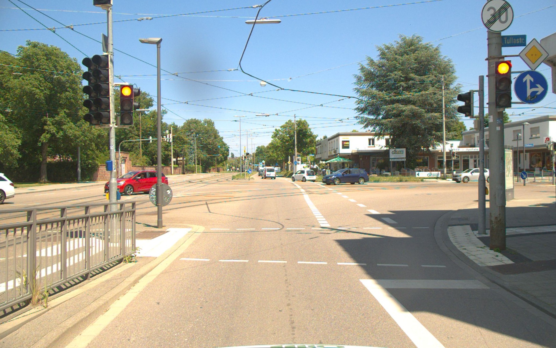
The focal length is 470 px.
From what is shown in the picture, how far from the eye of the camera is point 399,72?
6113cm

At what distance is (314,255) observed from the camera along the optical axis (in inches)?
337

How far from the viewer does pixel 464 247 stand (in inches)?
362

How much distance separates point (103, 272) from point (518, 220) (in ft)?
35.2

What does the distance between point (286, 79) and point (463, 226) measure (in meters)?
27.6

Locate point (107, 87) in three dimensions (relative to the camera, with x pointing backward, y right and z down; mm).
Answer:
(-9257, -3462, -1576)

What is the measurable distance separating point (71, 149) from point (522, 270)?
192 ft

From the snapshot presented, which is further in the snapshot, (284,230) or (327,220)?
(327,220)

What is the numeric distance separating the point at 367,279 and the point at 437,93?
58.1 meters

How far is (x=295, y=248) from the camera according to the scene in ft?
30.3

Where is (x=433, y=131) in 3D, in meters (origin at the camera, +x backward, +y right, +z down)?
(-63.65, 20.60, -5.18)

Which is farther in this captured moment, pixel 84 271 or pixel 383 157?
pixel 383 157

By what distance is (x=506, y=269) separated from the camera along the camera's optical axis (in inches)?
285

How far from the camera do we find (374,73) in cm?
6566

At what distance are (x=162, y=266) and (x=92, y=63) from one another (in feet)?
15.2

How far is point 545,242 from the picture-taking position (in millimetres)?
8984

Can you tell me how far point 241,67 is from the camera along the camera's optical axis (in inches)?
781

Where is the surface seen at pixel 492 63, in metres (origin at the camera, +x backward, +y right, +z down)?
(-8.68, 3.90, -1.90)

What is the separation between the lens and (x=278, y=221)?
1378 cm

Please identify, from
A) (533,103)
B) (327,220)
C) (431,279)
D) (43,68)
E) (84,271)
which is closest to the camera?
(84,271)

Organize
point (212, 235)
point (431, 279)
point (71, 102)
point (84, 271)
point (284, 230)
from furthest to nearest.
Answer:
point (71, 102), point (284, 230), point (212, 235), point (431, 279), point (84, 271)

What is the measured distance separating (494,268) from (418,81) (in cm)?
5708

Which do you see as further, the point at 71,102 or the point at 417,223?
the point at 71,102
